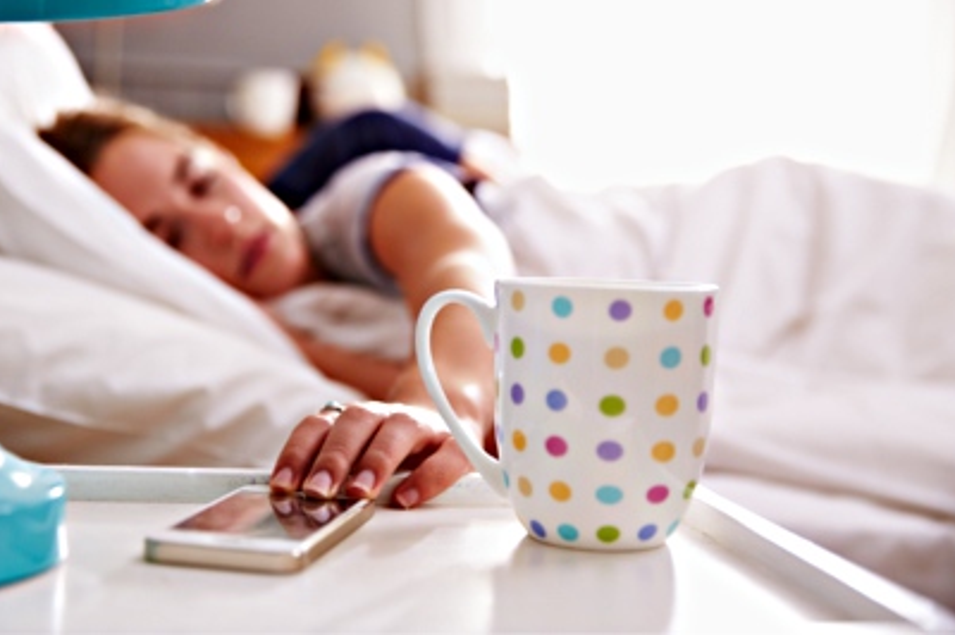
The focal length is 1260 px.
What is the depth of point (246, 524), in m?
0.512
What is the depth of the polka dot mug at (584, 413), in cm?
52.0
